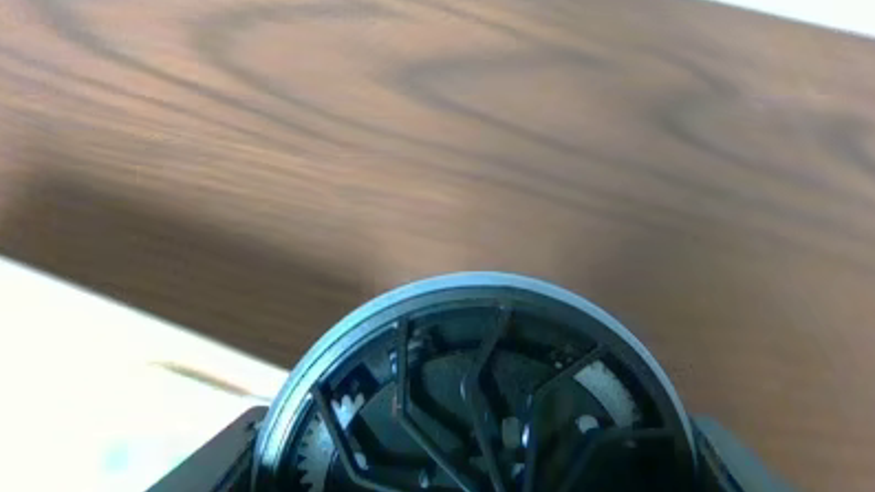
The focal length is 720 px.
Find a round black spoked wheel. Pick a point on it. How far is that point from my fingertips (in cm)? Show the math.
Where the fingertips would meet: pixel (472, 469), depth ≈ 9.5 cm
Round black spoked wheel: pixel (472, 475), depth ≈ 7.6 cm
Ahead = object depth - fingertip depth = 7.6 - 9.5 = -1.9 cm
Right of the fingertips ≈ 0.0 cm
Down from the fingertips ≈ -0.6 cm
Distance = sqrt(ahead^2 + right^2 + down^2) = sqrt((-1.9)^2 + 0.0^2 + (-0.6)^2) = 2.0 cm
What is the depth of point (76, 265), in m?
0.311
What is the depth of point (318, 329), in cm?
30.7
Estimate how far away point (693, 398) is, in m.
0.308
